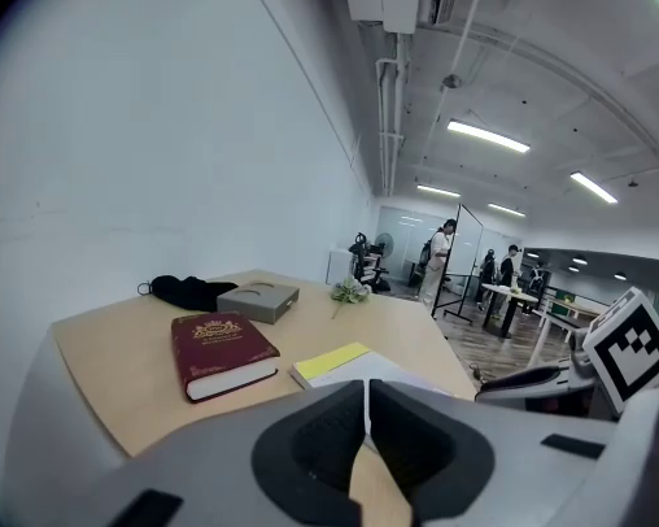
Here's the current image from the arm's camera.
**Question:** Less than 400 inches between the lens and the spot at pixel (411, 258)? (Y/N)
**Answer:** Y

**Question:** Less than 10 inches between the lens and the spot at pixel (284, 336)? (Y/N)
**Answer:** N

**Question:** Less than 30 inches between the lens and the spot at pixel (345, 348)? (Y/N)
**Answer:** Y

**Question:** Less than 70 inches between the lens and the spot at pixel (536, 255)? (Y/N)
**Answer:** N

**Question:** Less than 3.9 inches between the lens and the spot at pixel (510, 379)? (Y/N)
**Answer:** N

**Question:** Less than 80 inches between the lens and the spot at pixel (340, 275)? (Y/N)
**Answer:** N

